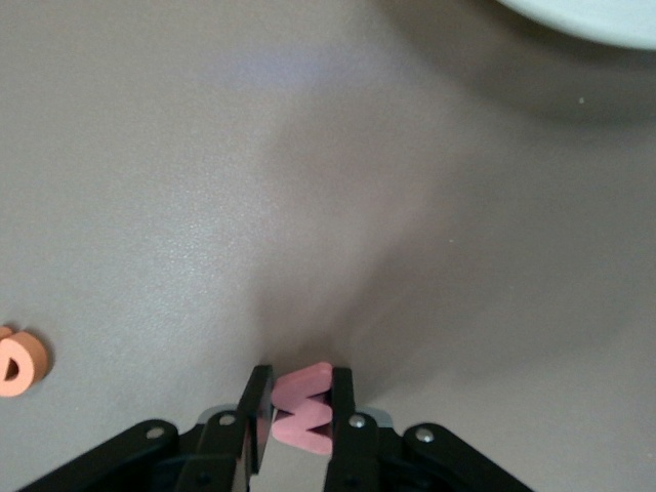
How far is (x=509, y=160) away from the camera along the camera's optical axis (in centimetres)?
13.9

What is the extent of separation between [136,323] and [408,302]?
107 mm

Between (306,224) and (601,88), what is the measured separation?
0.110 meters

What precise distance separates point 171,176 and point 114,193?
23 millimetres

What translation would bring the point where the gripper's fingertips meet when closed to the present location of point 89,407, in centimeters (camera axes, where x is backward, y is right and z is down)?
(0.0, -9.0, 0.7)

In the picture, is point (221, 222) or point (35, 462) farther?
point (35, 462)

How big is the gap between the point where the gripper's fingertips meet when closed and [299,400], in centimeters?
1.3

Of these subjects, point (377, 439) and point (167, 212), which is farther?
point (167, 212)

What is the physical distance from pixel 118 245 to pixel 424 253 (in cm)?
11.6

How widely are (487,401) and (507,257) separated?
58mm

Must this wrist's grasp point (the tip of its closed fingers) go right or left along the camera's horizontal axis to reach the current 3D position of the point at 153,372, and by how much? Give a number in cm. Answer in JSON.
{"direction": "left", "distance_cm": 6.1}

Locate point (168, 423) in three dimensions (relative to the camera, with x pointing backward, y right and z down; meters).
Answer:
(-0.116, -0.048, 0.052)

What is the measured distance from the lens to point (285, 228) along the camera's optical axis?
0.147 m

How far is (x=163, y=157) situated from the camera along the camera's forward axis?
0.145 meters

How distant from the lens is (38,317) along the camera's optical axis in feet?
0.519

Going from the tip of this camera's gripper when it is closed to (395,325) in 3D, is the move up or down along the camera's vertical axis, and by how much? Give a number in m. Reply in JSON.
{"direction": "up", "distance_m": 0.030}

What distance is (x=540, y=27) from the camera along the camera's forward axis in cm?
12.9

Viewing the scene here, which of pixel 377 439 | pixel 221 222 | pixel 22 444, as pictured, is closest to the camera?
pixel 377 439

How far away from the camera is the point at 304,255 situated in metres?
0.149

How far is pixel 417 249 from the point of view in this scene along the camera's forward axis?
14.6 cm

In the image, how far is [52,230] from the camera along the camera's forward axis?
5.96 inches

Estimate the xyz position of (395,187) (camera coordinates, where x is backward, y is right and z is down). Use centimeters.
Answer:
(-14.3, 2.3, -2.2)

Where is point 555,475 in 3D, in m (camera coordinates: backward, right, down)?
(-0.160, 0.091, 0.093)

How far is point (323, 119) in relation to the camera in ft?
0.459

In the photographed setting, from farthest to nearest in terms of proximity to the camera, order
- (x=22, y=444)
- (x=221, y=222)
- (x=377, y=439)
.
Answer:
(x=22, y=444), (x=221, y=222), (x=377, y=439)

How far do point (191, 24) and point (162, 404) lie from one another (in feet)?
0.479

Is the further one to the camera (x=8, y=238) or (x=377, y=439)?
(x=8, y=238)
